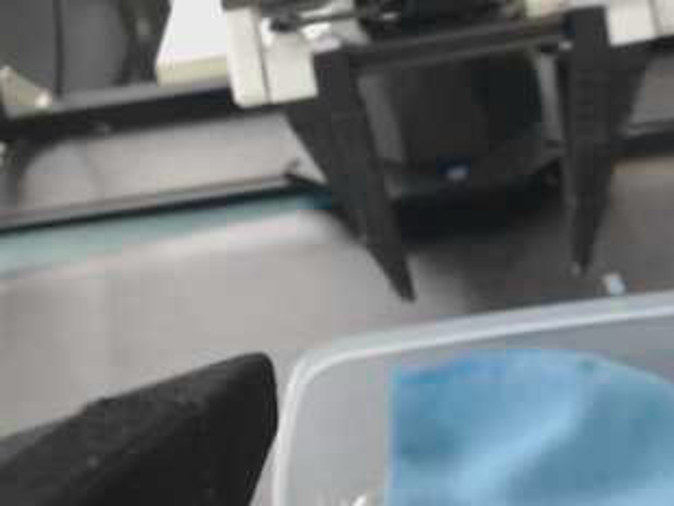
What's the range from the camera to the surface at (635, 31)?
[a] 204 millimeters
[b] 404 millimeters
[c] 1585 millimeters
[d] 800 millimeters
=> [b]
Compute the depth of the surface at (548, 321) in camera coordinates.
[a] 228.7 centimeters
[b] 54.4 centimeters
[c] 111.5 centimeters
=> [b]
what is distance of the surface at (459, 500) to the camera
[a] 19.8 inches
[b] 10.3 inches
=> [a]
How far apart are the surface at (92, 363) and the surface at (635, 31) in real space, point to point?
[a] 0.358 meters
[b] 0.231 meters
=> [a]
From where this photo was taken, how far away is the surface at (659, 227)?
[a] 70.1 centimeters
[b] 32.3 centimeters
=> [a]
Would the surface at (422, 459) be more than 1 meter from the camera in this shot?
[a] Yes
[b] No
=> [b]
